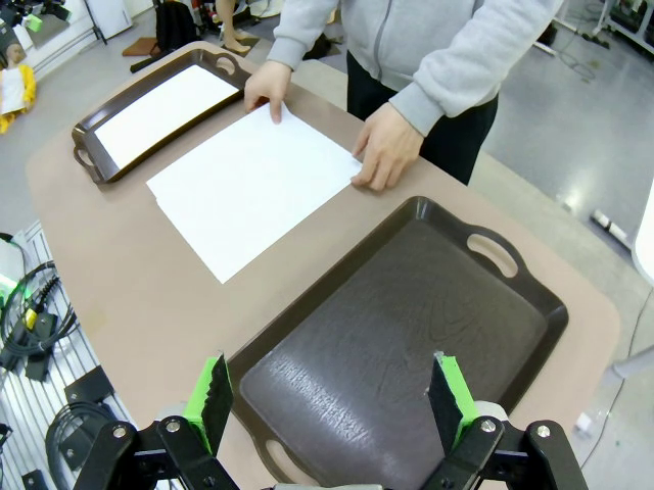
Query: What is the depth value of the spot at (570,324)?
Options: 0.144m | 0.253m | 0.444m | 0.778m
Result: 0.444m
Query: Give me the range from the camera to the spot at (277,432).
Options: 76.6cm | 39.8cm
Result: 39.8cm
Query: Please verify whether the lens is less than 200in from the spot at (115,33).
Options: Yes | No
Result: Yes
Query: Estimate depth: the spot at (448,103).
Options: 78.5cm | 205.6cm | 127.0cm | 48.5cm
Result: 48.5cm
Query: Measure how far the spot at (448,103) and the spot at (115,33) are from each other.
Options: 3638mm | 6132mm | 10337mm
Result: 3638mm
